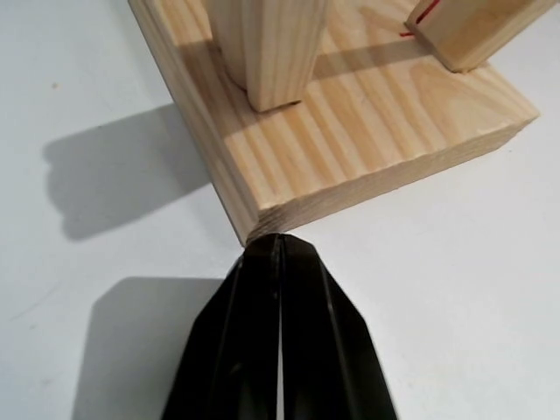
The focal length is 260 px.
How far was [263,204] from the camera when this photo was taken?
0.079 m

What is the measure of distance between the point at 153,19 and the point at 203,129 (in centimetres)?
5.3

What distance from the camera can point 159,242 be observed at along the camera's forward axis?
0.095 metres

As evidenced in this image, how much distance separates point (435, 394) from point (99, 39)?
0.669ft

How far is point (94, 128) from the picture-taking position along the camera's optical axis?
0.350 feet

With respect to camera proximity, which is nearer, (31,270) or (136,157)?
(31,270)

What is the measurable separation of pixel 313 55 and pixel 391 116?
43 millimetres

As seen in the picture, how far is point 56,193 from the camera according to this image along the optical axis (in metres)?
0.095

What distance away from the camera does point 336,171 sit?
8.9 centimetres

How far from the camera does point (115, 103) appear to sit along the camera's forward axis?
0.369 feet

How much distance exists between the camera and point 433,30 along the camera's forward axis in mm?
116

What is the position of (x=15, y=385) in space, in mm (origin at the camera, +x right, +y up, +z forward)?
(-76, -46, 73)

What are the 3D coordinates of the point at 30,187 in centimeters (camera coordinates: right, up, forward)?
(-8.9, 1.3, 9.4)

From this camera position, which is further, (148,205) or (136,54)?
(136,54)

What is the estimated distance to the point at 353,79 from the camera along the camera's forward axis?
107 millimetres

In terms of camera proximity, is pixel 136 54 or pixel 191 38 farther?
pixel 136 54

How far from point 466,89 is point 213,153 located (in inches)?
4.60

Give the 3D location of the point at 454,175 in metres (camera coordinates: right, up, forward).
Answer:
(0.087, 0.025, 0.133)

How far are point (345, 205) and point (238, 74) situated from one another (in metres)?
0.062

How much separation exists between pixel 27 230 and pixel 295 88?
101 millimetres

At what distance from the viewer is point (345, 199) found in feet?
0.339
